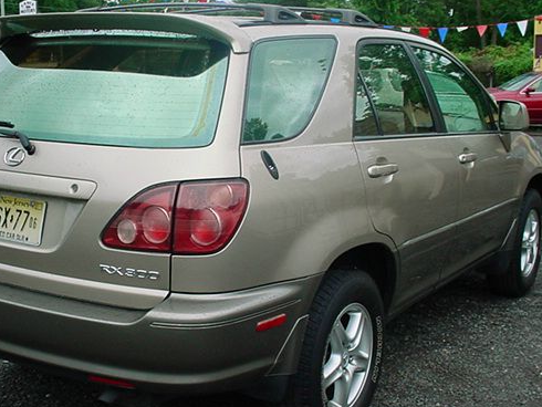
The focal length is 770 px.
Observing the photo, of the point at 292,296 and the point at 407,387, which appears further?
the point at 407,387

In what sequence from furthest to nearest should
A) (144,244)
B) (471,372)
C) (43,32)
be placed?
(471,372) > (43,32) > (144,244)

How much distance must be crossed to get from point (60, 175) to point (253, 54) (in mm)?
818

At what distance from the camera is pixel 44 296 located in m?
2.60

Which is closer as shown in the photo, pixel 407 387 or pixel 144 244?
pixel 144 244

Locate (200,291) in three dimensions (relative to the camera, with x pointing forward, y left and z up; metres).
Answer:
(2.45, 0.22, -0.28)

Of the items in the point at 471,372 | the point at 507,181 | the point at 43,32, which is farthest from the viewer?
the point at 507,181

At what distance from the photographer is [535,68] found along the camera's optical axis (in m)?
24.4

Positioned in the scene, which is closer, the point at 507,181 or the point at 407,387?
the point at 407,387

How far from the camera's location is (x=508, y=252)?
4.83 meters

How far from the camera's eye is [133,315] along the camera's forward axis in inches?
96.8

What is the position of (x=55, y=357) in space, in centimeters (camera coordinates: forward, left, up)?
(258, 73, -52)

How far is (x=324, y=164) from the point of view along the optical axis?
2.91 metres

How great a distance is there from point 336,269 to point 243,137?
0.73 meters

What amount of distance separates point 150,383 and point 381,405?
1371 millimetres

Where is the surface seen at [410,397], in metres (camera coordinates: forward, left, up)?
(3.54, -0.64, -0.89)

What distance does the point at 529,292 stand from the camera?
5.28 meters

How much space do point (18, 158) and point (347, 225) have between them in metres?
1.24

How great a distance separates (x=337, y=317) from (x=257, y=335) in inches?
19.7

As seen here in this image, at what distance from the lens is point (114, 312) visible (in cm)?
249

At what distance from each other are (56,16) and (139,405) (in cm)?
152

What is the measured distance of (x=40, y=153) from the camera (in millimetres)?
2648

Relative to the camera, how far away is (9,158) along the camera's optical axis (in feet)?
8.86
